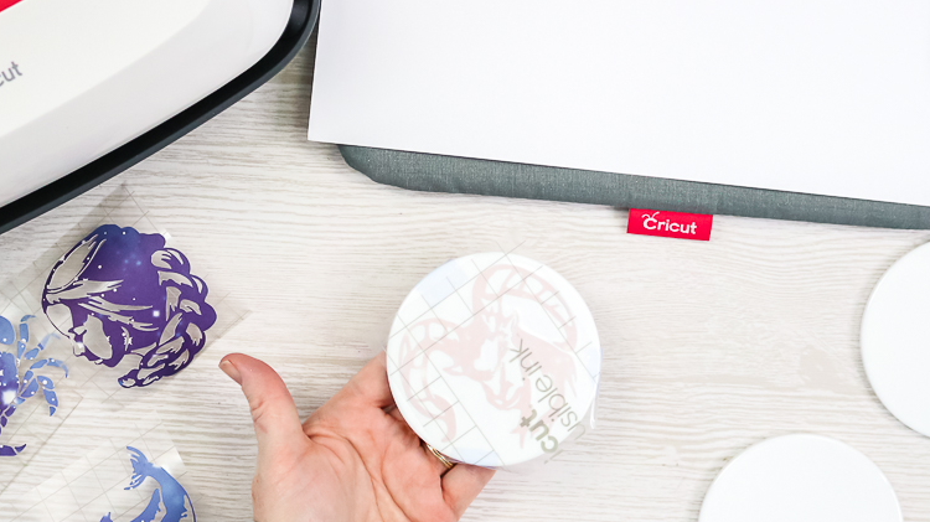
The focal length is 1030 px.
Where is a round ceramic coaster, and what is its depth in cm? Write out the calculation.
Pixel: (495, 361)
Edge pixels: (414, 288), (577, 435)
Size in pixels = sqrt((577 - 414)^2 + (435 - 288)^2) = 219 px
Real size: about 9.3 cm
Depth = focal length * real size / size in pixels = 1030 * 9.3 / 219 = 43.7 cm
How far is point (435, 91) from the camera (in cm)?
46.2
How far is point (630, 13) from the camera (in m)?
0.461
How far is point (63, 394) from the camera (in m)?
0.474
